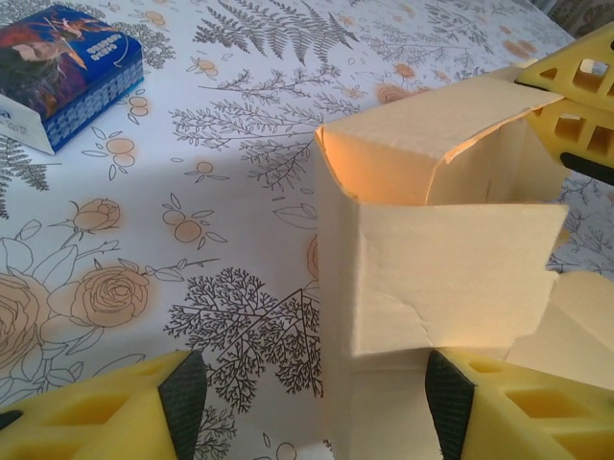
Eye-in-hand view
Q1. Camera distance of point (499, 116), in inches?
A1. 4.5 in

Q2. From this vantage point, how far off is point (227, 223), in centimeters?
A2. 18.5 cm

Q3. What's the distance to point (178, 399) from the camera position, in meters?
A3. 0.077 m

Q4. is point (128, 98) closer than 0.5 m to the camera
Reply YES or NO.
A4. YES

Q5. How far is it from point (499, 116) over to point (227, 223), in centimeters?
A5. 12.6 cm

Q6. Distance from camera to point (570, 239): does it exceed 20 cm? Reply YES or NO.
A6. YES

